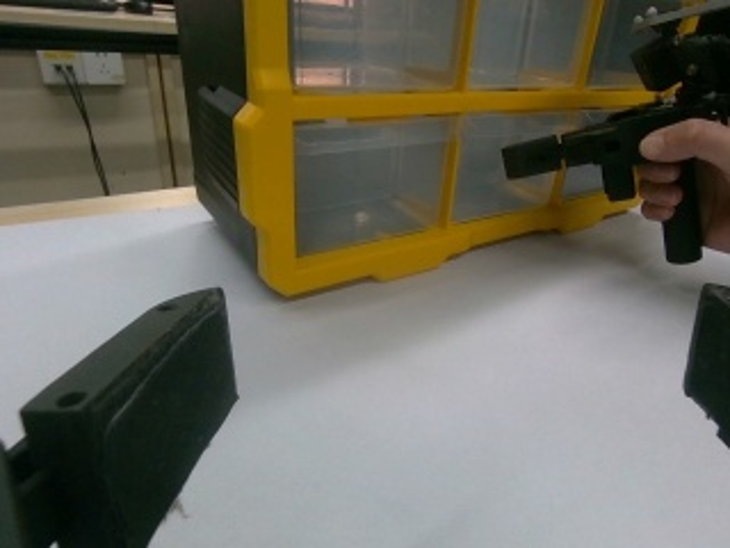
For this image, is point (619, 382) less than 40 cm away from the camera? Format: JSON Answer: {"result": true}
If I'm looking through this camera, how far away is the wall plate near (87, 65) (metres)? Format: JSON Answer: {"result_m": 1.365}
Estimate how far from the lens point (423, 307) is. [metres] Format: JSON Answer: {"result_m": 0.312}
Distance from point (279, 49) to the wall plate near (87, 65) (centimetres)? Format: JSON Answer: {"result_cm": 139.0}
